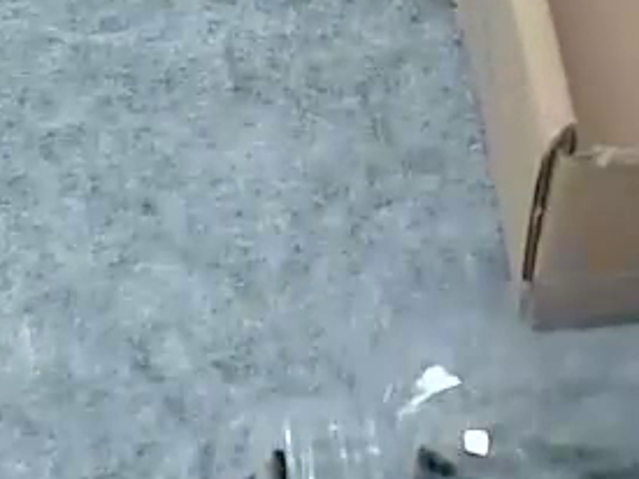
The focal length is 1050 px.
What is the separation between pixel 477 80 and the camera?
19.8 cm

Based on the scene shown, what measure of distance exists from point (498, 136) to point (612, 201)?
0.126ft

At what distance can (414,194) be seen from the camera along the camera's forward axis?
20.0cm

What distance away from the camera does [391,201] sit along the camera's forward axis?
0.654ft

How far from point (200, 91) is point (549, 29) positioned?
0.094 meters

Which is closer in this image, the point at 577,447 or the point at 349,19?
the point at 577,447

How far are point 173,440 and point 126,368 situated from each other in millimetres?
17

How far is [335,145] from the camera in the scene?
0.678ft

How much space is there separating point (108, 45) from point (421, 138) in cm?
6.9

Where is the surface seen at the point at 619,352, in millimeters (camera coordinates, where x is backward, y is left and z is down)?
(-152, -44, 17)

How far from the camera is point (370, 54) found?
0.709 feet

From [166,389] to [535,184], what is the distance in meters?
0.080

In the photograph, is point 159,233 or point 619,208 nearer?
point 619,208

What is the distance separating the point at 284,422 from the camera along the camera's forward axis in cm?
18.0

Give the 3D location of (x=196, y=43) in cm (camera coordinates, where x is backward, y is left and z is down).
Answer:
(-22.2, 2.5, -4.0)

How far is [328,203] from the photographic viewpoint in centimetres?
20.0

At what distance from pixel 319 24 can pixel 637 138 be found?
69 millimetres

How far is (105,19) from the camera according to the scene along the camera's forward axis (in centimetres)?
22.7

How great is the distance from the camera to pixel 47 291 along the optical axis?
0.649 ft

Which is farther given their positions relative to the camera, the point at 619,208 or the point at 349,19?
the point at 349,19

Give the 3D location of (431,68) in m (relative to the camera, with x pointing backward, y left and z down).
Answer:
(-0.213, -0.022, -0.034)
